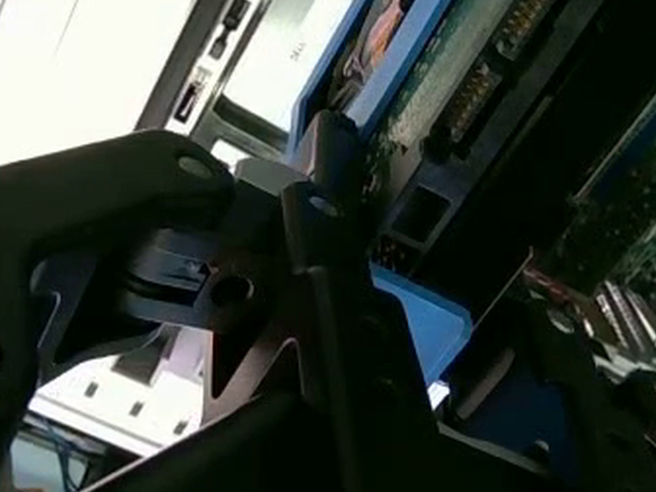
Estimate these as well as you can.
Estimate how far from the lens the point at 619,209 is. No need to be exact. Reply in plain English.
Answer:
Close to 0.47 meters.
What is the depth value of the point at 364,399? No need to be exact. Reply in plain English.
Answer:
Looks like 0.08 meters.
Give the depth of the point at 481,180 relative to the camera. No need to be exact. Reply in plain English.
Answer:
The depth is 0.12 meters.
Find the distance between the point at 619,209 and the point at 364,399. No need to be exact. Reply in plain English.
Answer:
Roughly 0.43 meters in a straight line.
